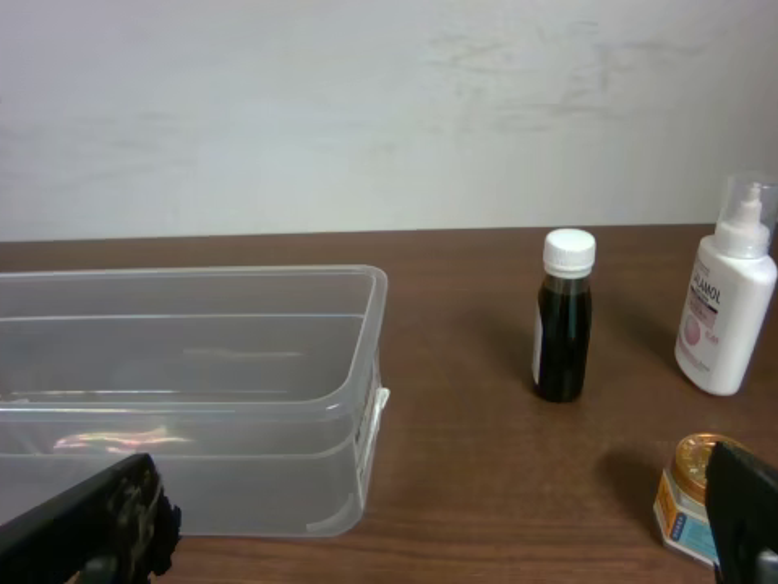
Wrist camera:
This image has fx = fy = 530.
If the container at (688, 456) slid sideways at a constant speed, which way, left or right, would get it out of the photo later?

left

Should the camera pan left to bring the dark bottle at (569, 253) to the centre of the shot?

no

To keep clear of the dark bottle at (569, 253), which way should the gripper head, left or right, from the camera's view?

left

